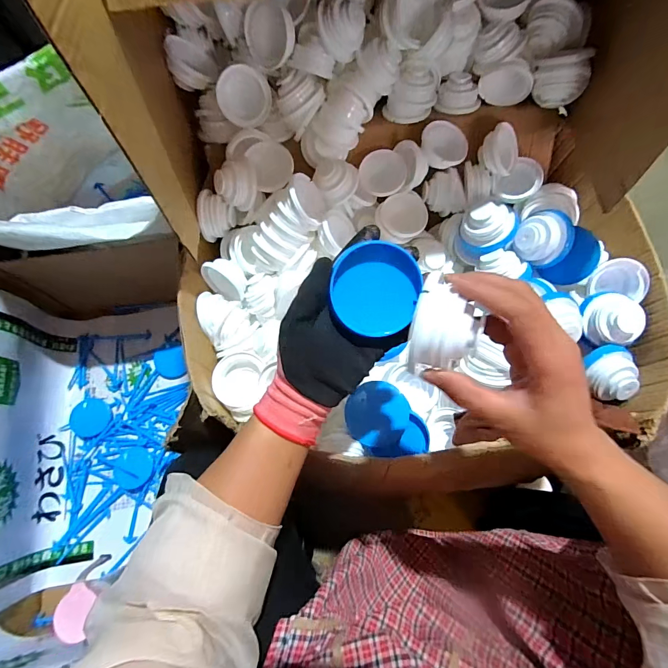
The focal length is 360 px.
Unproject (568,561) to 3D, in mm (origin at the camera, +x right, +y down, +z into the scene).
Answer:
(250, 243, 383)

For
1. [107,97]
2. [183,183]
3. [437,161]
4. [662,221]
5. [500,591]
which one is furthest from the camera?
[662,221]

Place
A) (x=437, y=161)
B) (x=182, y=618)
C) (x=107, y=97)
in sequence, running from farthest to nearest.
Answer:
(x=437, y=161) > (x=107, y=97) > (x=182, y=618)

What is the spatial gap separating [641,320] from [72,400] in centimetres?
103.4

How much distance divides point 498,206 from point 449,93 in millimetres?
206

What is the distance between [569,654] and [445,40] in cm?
71.9

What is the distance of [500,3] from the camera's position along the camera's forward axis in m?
0.50

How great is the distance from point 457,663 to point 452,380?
0.30 metres

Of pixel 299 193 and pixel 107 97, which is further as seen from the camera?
pixel 299 193

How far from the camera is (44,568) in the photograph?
0.67 meters

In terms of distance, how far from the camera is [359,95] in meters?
0.50

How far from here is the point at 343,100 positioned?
1.634 ft

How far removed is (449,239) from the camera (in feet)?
1.89

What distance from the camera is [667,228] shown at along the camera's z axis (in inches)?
41.12

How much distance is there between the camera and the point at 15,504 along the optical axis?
2.102 ft

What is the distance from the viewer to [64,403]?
77.4 centimetres

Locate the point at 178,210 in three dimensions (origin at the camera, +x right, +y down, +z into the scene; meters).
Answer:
(-0.192, -0.152, 0.442)

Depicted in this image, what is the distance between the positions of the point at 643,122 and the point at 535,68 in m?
0.20

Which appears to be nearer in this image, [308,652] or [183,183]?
[308,652]

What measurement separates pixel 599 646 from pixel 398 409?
0.28 meters

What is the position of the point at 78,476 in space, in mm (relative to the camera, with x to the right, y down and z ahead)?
(-527, 294, 739)

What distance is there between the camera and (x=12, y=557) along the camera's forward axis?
0.62m
